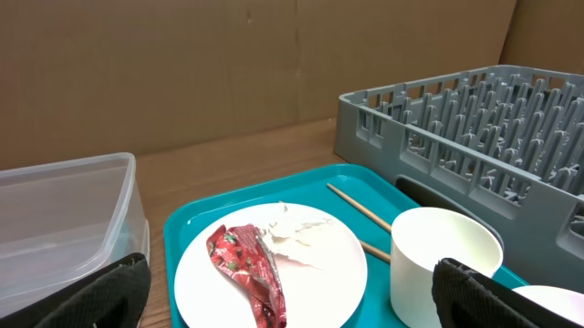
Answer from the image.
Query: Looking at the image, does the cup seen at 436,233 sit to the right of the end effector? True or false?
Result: True
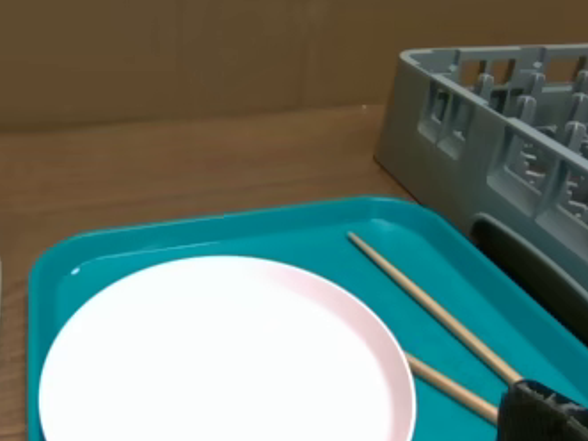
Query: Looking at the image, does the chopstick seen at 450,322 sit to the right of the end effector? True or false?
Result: True
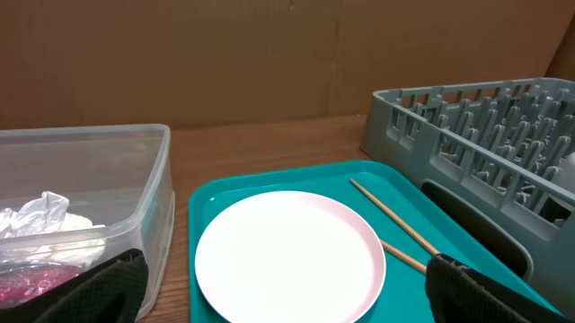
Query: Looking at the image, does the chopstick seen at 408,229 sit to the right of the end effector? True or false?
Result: True
